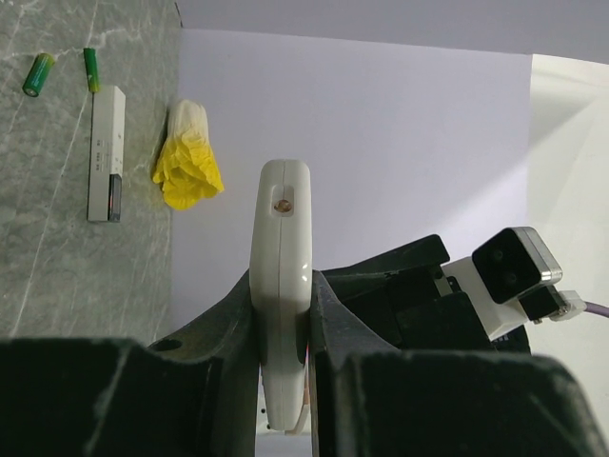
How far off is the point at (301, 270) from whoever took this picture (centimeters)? 10.1 centimeters
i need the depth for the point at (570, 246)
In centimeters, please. 100.4 centimeters
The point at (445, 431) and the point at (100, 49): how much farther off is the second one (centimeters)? 39.5 centimeters
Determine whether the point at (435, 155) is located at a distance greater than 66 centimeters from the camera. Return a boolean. True
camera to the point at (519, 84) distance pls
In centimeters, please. 95.2 centimeters
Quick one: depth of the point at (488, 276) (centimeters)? 25.7 centimeters
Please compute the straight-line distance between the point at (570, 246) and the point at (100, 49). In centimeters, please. 115.0 centimeters
